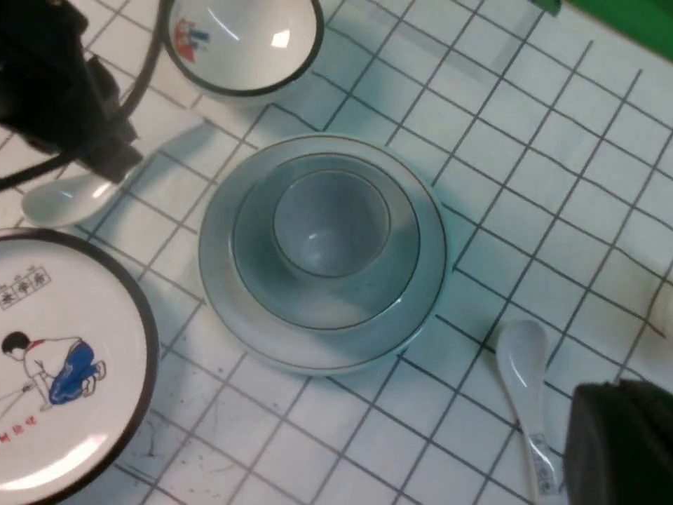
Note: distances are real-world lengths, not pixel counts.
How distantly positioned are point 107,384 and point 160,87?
0.738 ft

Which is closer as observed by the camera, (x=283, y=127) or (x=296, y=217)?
(x=296, y=217)

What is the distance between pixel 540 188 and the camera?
48.9cm

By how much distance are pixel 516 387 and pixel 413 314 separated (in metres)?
0.09

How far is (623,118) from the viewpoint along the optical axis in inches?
19.86

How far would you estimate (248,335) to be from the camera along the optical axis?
1.449 feet

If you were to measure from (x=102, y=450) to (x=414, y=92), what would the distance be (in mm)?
345

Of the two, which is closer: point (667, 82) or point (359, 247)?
point (359, 247)

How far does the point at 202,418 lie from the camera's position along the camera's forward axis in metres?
0.44

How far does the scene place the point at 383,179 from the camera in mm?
435

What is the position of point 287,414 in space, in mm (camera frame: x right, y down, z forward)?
(-34, 112, 444)

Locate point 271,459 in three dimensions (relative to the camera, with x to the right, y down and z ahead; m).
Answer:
(-0.044, 0.141, 0.436)

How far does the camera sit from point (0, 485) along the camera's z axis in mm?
429

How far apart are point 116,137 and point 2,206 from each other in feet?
0.55

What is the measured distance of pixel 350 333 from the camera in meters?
0.44

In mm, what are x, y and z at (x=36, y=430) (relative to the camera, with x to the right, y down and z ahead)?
(-198, 118, 438)

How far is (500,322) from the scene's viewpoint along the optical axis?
1.518ft

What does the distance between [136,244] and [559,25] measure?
0.38 meters

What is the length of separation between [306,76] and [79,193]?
7.50 inches

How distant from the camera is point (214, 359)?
1.483ft
